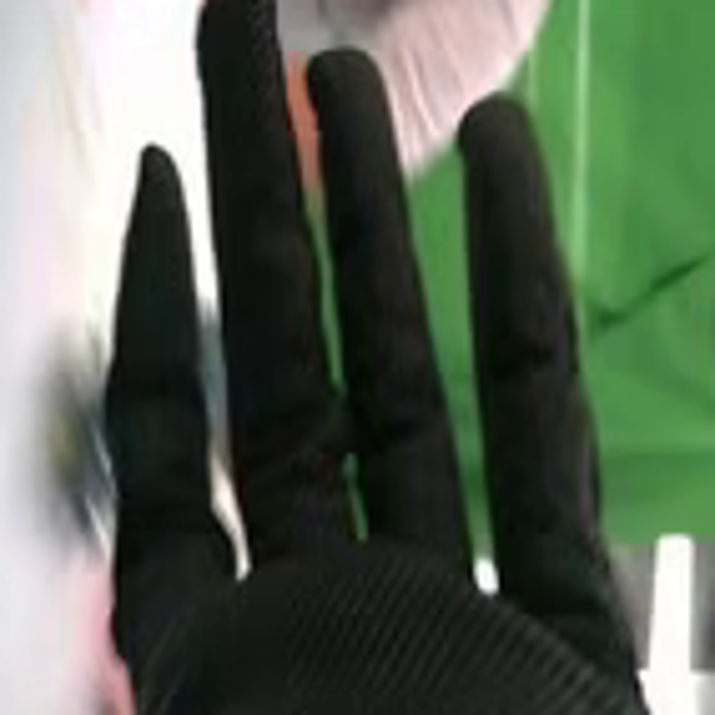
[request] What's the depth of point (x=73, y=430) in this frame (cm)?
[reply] 23.8cm
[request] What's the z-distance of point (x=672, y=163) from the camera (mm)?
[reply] 1338mm
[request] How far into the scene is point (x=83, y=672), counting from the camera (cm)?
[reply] 24.4cm
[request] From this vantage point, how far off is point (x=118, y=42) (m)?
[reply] 0.269m
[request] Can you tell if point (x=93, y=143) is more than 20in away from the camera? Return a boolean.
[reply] false
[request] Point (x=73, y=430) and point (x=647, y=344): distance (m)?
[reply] 1.443m
